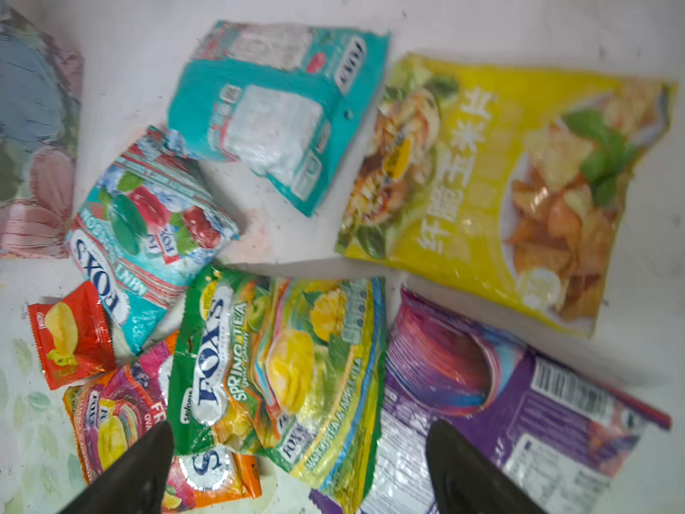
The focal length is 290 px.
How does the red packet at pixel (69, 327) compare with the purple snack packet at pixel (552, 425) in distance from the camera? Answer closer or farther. farther
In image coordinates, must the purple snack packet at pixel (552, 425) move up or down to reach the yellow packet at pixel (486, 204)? up
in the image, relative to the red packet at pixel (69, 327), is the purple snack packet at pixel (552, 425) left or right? right
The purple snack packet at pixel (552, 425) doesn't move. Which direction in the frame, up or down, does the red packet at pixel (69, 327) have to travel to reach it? down
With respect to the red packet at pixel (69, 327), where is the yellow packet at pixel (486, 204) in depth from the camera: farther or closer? closer
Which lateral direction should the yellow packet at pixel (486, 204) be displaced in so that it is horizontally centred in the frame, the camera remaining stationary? left
